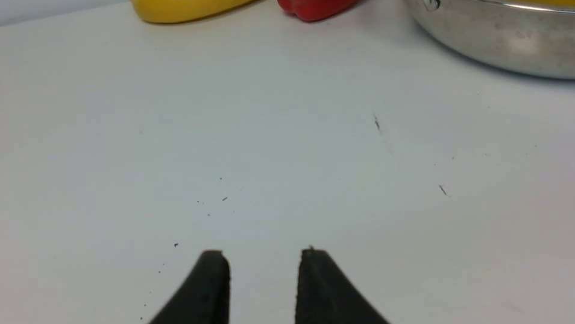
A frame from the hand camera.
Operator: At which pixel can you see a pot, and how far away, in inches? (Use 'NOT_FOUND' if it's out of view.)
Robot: (503, 44), 13.5 inches
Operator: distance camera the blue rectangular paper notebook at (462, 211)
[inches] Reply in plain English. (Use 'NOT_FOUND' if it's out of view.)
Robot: NOT_FOUND
